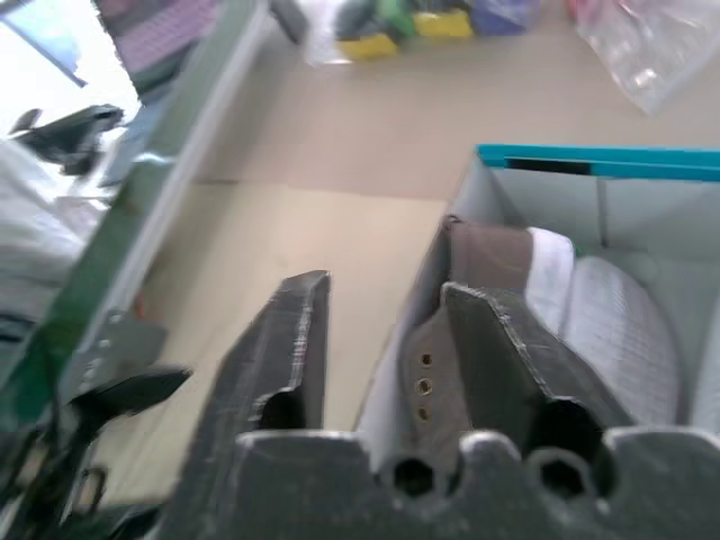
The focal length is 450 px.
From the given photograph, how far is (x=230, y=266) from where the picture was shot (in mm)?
443

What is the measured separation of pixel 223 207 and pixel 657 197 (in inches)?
15.90

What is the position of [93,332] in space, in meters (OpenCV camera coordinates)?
(-0.223, 0.054, 0.376)

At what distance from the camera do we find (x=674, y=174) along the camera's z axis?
0.20m

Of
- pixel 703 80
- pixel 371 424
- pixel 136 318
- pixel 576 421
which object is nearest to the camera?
pixel 576 421

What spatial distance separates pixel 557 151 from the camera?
0.22 meters

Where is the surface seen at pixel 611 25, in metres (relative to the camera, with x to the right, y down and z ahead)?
(0.199, -0.188, 0.340)

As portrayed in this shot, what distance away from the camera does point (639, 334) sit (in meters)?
0.20

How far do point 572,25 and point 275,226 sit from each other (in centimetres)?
32.4

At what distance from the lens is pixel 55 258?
2.667 feet

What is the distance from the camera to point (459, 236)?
0.22m

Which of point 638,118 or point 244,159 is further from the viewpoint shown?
point 244,159

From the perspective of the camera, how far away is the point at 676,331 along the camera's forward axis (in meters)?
0.22

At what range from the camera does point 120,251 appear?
0.42m

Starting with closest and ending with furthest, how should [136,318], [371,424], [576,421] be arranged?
[576,421] → [371,424] → [136,318]

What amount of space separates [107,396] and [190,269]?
23.6cm

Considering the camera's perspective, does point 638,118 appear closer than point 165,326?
Yes

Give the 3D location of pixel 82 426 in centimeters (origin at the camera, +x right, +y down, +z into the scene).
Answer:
(-14.7, 8.5, 23.7)

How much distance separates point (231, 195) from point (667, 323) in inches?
16.39

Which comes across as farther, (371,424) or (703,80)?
(703,80)

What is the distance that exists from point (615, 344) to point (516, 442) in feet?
0.51

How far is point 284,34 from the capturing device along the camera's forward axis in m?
0.60

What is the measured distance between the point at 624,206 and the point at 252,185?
1.199ft
